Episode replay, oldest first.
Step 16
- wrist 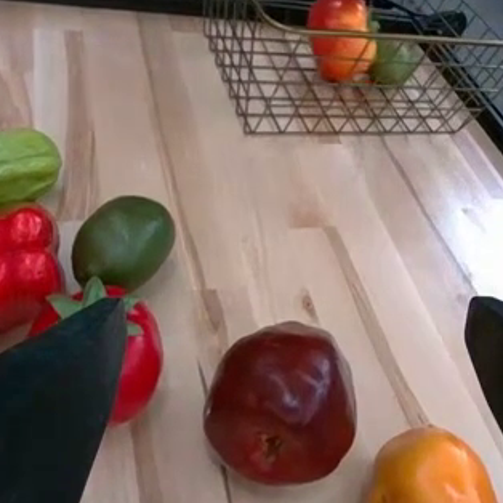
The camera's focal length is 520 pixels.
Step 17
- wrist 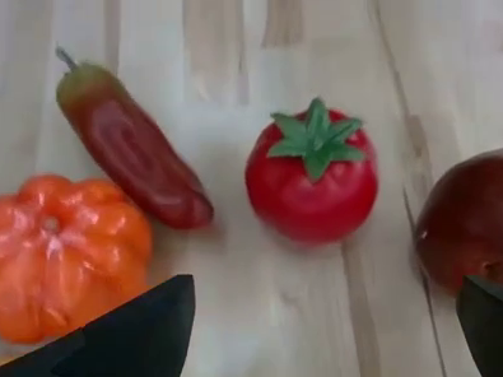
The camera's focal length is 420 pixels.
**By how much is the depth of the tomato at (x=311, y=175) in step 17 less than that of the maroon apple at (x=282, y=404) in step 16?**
0.053m

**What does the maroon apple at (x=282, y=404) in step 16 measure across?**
0.073m

